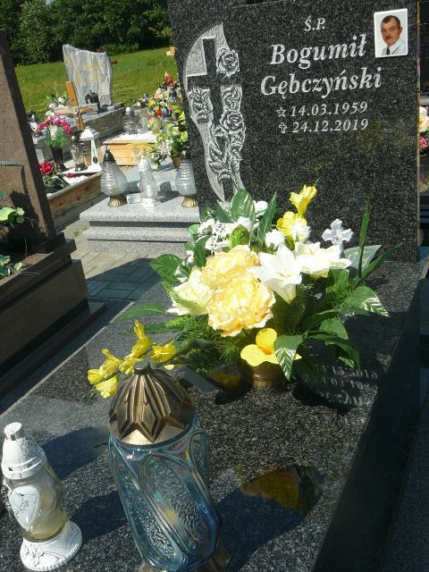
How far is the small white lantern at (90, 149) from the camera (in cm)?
495.3
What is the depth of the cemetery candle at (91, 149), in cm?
495.3
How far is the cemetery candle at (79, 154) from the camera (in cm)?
494.6
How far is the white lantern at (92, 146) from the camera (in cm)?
495.3
